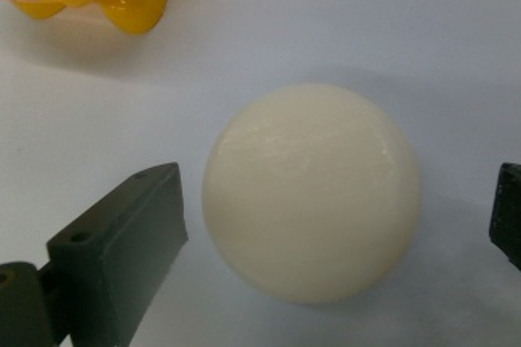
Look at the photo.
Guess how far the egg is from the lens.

9.6 cm

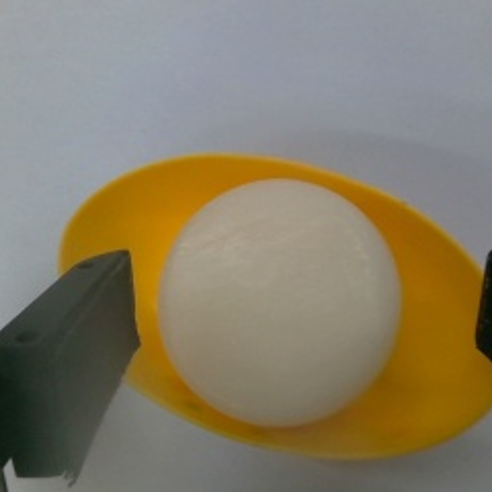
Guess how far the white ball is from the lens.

11.4 cm

